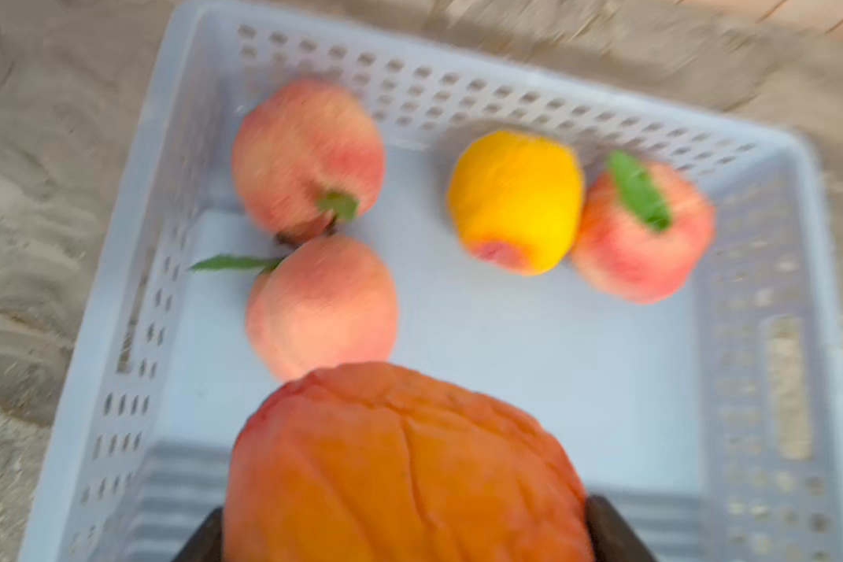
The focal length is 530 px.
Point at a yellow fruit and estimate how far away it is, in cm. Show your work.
Position in the image: (518, 181)
Edge pixels: (450, 181), (578, 219)
Size in pixels = sqrt((578 - 450)**2 + (219 - 181)**2) = 134 px
Physical size ~ 7.0 cm
Depth = focal length * physical size / size in pixels = 530 * 7.0 / 134 = 27.7 cm
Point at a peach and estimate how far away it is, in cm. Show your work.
Position in the image: (308, 145)
Edge pixels: (237, 192), (375, 123)
Size in pixels = sqrt((375 - 237)**2 + (192 - 123)**2) = 154 px
Physical size ~ 7.2 cm
Depth = focal length * physical size / size in pixels = 530 * 7.2 / 154 = 24.8 cm
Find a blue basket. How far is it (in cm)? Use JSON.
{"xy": [691, 397], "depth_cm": 32.2}
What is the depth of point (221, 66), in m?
0.269
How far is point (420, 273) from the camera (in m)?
0.308
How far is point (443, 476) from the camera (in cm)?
7.1
